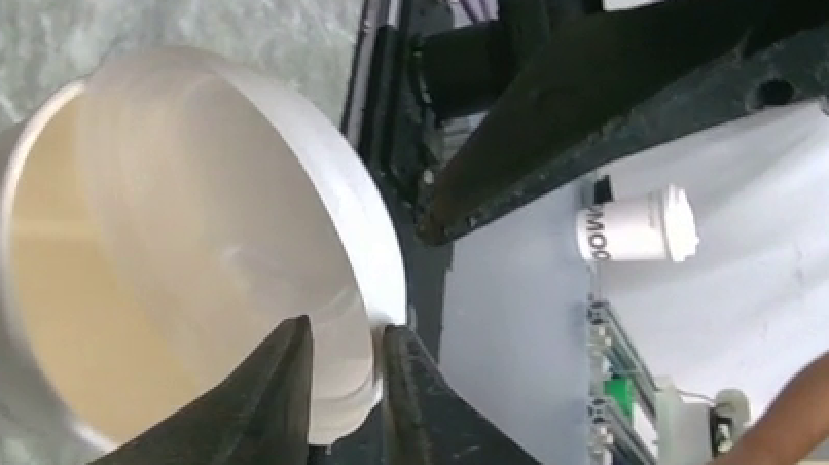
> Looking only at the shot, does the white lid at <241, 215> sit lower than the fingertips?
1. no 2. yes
1
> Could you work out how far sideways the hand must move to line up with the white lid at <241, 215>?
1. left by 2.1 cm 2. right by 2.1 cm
1
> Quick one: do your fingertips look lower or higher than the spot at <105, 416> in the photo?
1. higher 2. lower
1
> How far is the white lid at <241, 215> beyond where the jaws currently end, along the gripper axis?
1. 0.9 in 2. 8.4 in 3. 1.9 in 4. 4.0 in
1
